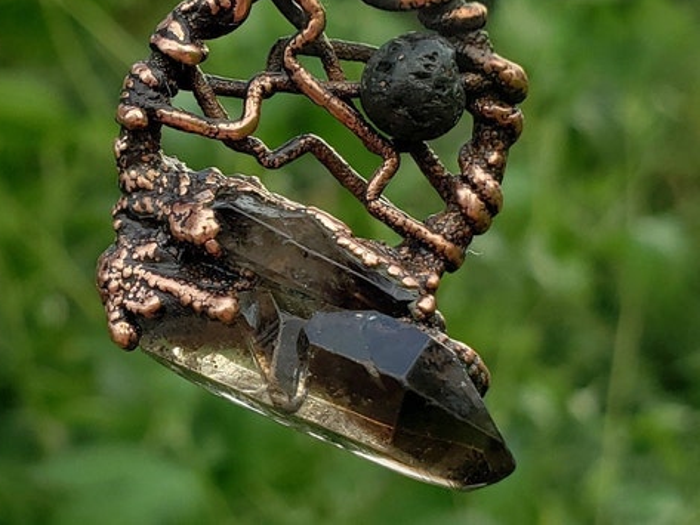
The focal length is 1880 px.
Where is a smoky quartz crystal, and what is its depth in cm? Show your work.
Pixel: (333, 348)
Opposite edges: (221, 259), (508, 472)
Apparent size = √((508 − 221)² + (472 − 259)²) = 357 px
Actual size ≈ 2.6 cm
Depth = focal length × actual size ÷ apparent size = 1880 × 2.6 ÷ 357 = 13.7 cm
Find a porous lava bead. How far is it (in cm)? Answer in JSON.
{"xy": [413, 87], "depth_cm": 13.8}
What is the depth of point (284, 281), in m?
0.141
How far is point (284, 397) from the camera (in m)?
0.136
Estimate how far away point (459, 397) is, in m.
0.134
